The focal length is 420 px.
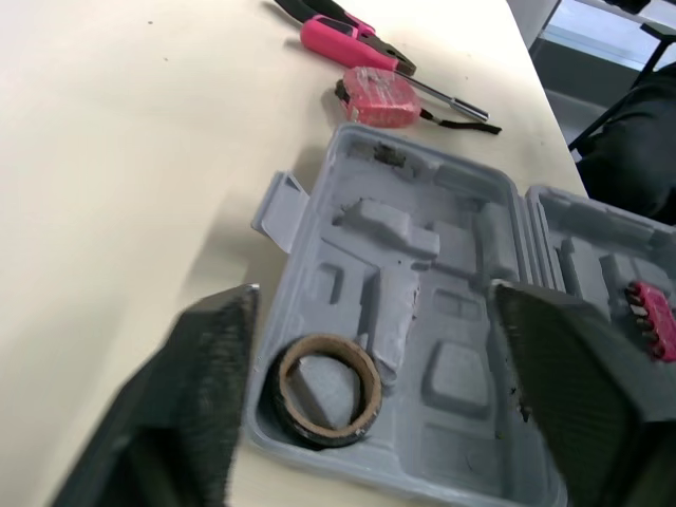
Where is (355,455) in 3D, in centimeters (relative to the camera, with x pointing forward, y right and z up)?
(15.2, 0.5, -7.4)

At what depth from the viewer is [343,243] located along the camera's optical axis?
208 millimetres

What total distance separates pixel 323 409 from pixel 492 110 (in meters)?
0.325

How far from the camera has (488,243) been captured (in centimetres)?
22.9

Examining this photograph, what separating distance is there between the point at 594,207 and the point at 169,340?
0.277 m

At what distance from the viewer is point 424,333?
19.5 centimetres

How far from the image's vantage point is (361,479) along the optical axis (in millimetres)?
147

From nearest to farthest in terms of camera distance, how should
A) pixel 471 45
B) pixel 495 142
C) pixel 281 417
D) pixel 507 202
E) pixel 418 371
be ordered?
pixel 281 417 → pixel 418 371 → pixel 507 202 → pixel 495 142 → pixel 471 45

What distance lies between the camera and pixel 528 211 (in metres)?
0.245

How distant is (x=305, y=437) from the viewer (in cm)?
14.4

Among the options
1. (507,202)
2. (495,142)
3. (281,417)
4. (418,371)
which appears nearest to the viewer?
(281,417)

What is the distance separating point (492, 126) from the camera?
34.5cm

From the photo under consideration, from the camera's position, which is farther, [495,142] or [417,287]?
[495,142]

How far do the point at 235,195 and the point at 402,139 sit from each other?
10.7cm

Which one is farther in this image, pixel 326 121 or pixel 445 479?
pixel 326 121

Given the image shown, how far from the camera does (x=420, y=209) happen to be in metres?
0.248

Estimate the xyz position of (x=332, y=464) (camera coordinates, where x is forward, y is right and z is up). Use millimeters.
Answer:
(142, -3, -72)

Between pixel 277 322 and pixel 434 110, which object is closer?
pixel 277 322

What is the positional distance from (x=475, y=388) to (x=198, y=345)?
0.475 feet

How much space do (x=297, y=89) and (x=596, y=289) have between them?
24.6 centimetres

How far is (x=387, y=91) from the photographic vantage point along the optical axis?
30.5 cm

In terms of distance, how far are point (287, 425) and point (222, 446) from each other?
0.079m

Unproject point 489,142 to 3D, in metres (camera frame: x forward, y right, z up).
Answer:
(0.340, 0.122, 0.091)
